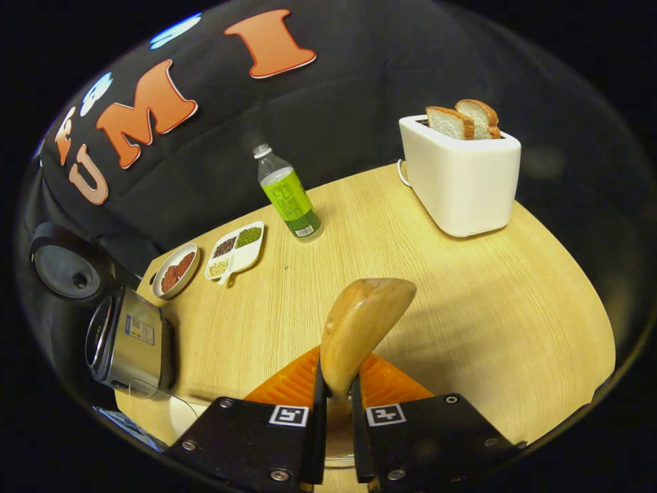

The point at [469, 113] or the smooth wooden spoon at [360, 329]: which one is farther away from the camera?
the point at [469, 113]
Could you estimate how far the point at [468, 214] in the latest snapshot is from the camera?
9.3 inches
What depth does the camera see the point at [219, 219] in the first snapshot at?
25.7 inches
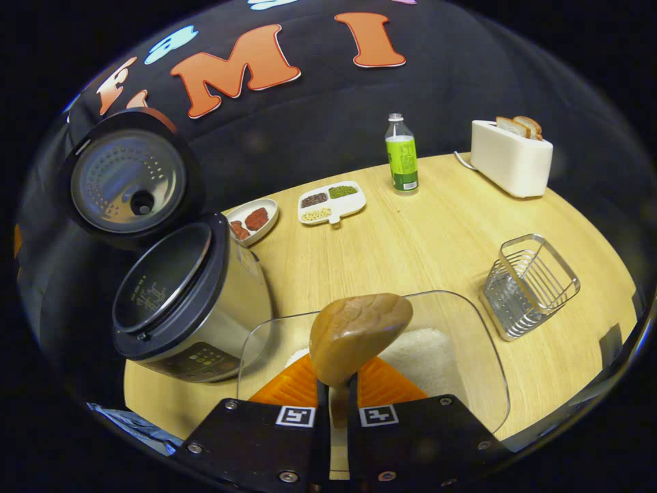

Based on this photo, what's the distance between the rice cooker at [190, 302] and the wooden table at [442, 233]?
15.2 inches
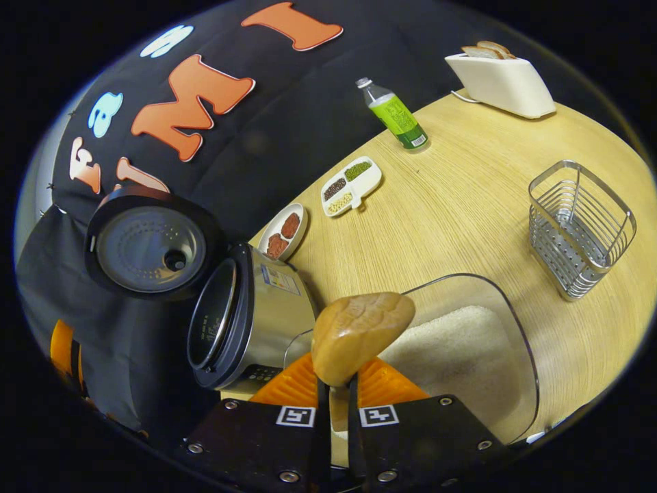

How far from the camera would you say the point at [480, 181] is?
10.1 inches
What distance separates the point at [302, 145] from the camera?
23.5 inches
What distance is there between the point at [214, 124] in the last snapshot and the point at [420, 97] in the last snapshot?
24.5 inches
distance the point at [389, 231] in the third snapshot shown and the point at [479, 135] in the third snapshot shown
11.4 inches
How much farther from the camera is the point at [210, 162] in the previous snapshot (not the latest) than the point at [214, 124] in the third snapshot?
4.4 inches
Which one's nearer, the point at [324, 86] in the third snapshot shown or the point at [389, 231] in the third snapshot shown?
the point at [389, 231] in the third snapshot shown
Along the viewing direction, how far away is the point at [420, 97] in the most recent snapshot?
18.2 inches
